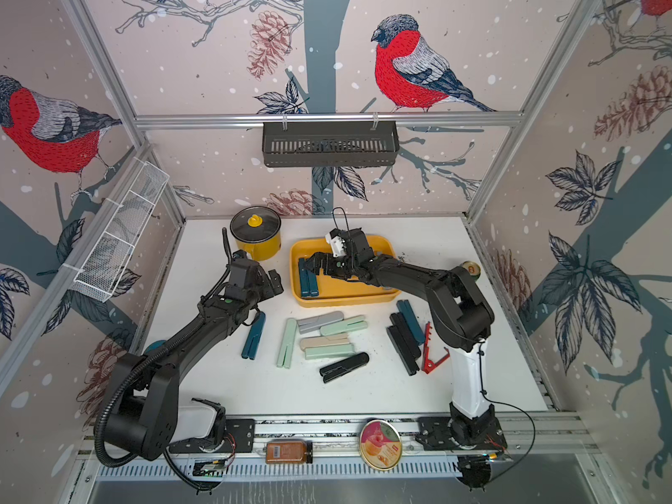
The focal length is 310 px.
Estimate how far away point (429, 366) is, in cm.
83.3
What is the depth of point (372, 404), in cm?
81.2
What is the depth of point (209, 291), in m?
0.683
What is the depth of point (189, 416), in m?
0.547
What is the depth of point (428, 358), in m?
0.856
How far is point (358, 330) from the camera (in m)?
0.921
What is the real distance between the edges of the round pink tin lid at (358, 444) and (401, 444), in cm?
9.8
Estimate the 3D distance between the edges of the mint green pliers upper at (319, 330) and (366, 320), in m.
0.148
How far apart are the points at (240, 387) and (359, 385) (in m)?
0.322
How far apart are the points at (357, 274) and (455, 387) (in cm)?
32.1
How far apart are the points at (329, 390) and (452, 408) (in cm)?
30.1
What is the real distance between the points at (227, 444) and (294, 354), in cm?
26.5
